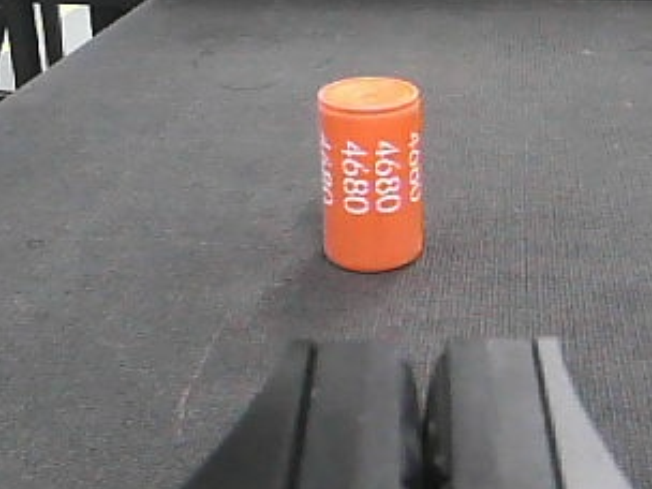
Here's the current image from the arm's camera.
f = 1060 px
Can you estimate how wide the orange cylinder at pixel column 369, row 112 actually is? approx. 4.3 cm
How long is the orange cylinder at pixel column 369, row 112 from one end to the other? approx. 8.6 cm
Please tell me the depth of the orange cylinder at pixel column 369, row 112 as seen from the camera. approx. 44.5 cm
